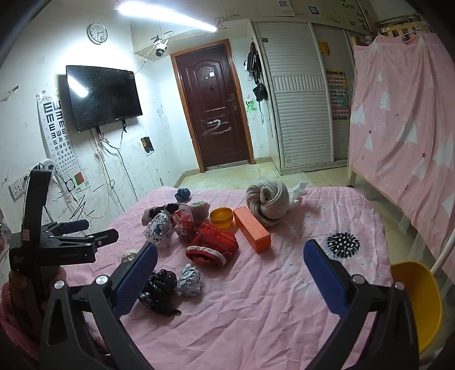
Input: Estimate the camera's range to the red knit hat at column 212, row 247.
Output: Maybe 22.7 cm.
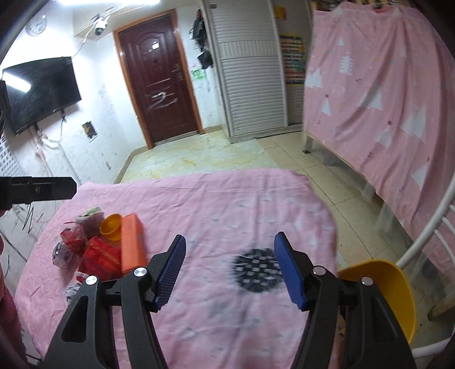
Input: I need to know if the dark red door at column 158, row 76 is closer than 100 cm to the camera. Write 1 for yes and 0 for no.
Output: 0
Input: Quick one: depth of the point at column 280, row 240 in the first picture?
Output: I'd say 24.7 cm.
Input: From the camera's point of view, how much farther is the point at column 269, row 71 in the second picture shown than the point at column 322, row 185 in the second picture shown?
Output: Roughly 36.1 cm farther from the camera.
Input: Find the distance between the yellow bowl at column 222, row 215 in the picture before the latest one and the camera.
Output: 31.6 cm or so.
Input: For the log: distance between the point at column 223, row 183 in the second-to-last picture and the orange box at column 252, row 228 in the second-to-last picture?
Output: They're about 205.6 cm apart.
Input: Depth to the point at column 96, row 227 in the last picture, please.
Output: Maybe 20.6 cm.
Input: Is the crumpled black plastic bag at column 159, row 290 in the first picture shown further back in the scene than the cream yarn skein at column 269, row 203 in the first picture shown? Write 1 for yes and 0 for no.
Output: 0
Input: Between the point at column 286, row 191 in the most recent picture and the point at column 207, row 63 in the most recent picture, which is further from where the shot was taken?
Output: My answer is the point at column 207, row 63 in the most recent picture.
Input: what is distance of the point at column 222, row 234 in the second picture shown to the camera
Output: It's about 19.4 cm away.
